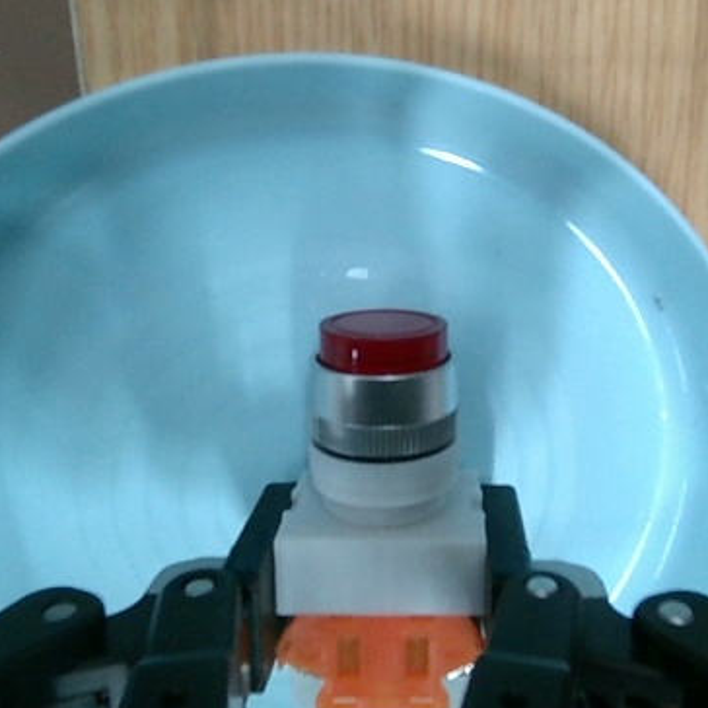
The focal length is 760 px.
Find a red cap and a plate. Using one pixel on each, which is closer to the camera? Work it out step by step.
Red cap: pixel (372, 343), depth: about 13.0 cm
Plate: pixel (61, 376), depth: about 15.4 cm
Compare the depths: 13.0 < 15.4
Answer: red cap
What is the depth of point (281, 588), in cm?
13.0
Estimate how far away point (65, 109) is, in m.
0.120
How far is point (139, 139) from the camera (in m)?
0.132
